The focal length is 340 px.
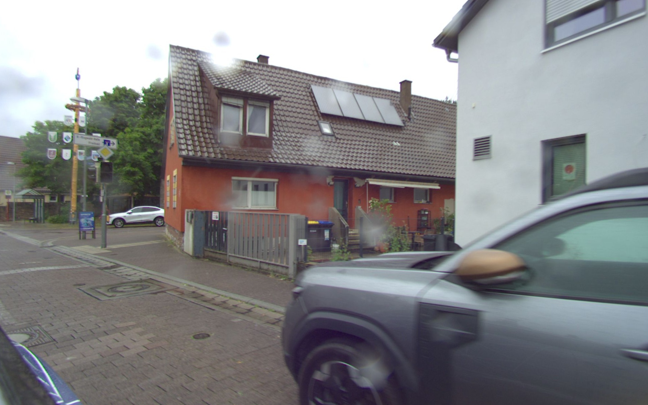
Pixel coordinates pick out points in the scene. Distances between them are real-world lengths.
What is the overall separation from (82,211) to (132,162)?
2041 centimetres

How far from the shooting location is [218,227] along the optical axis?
9.36 metres

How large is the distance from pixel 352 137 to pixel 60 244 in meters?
13.8

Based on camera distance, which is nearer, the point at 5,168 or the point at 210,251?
the point at 210,251

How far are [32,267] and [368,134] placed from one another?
516 inches

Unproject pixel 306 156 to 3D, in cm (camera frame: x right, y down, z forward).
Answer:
(-67, -164, 1274)

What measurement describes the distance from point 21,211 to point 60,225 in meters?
14.7

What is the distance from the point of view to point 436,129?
746 inches

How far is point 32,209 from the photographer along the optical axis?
3986 centimetres

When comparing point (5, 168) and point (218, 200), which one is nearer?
point (218, 200)

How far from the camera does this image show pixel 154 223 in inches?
1023

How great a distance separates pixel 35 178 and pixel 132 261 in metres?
28.7

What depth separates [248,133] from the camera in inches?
480

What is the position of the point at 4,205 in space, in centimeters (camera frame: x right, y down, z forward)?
(-3791, 37, 3986)

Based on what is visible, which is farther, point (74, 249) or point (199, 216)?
point (74, 249)

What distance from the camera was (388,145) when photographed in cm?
1611

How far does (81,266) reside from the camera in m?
9.24

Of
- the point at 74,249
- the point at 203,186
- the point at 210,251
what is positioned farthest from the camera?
the point at 74,249

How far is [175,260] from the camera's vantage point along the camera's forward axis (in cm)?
999

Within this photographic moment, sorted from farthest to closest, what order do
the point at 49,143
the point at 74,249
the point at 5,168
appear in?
the point at 5,168 → the point at 49,143 → the point at 74,249

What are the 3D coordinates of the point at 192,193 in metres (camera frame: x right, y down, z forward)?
(-4.24, -0.29, 10.99)

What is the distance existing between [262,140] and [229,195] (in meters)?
2.26

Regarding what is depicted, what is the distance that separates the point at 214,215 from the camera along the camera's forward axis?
11286 millimetres
